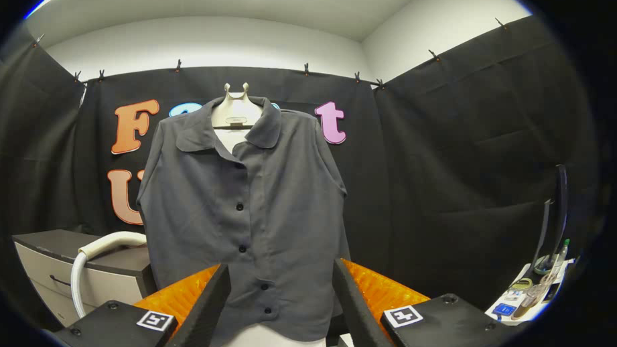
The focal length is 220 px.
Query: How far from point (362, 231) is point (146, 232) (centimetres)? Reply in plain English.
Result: Around 109 cm.
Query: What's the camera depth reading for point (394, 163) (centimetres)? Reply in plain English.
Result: Approximately 131 cm.
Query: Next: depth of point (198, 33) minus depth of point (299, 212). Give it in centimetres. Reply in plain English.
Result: Roughly 91 cm farther from the camera.
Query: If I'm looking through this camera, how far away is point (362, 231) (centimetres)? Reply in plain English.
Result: I'd say 119 cm.
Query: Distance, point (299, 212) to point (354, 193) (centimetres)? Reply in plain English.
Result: The distance is about 82 cm.
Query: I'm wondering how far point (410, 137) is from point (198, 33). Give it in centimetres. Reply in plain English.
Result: Roughly 193 cm in a straight line.
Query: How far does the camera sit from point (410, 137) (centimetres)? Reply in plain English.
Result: It's 123 cm away.
